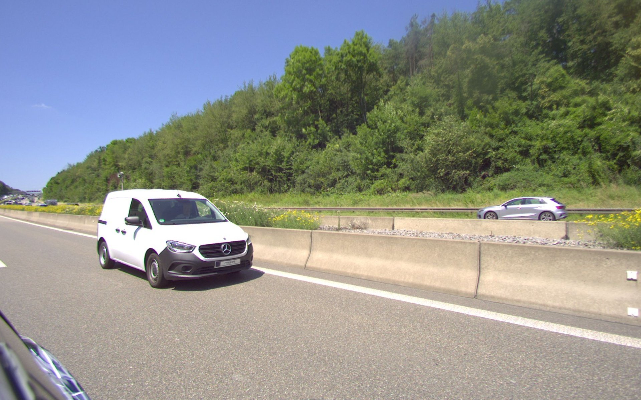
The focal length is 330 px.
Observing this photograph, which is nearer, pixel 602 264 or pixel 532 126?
pixel 602 264

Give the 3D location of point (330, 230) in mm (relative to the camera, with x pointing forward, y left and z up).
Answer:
(8571, -371, -796)

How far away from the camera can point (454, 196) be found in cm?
3020

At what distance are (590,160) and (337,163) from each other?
25.1 meters

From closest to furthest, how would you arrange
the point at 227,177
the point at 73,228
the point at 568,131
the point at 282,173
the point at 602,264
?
the point at 602,264 < the point at 73,228 < the point at 568,131 < the point at 282,173 < the point at 227,177

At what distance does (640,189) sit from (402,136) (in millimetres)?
20952

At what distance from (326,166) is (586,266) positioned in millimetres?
35974

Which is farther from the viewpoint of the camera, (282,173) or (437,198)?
(282,173)

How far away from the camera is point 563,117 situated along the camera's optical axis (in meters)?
30.3

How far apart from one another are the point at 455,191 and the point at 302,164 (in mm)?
21265

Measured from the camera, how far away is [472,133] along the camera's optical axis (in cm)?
3198

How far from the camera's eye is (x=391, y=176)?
120ft

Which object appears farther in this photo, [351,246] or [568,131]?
[568,131]

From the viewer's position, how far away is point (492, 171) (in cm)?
3016

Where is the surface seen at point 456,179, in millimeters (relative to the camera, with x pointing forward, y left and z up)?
(31005, -13166, 1783)

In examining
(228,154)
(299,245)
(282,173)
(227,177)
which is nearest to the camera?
(299,245)

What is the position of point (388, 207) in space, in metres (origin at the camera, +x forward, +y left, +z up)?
(30.89, -6.80, -0.80)

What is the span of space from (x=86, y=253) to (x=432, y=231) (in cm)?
1010

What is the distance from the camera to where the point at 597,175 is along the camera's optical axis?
24.8m

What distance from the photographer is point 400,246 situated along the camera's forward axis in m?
5.99

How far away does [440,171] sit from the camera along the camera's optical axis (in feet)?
102

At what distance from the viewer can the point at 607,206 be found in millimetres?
15591

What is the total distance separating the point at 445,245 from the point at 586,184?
25454 mm
